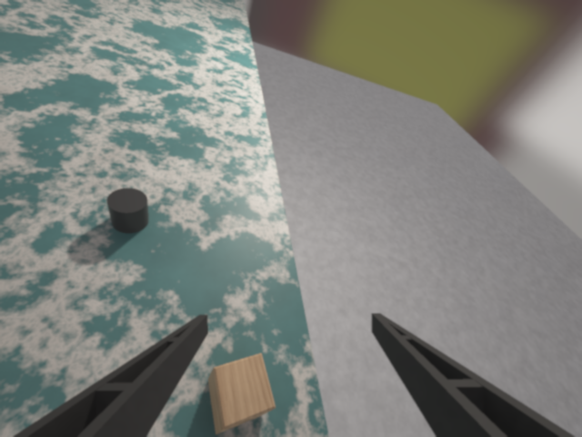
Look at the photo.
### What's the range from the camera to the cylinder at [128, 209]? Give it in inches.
10.6 in

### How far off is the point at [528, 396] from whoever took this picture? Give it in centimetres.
145.0 cm

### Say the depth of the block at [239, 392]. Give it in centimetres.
19.4 cm

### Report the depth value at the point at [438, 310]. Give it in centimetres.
164.7 cm

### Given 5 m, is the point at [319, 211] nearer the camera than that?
Yes

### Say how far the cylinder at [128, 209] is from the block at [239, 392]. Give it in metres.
0.202 m

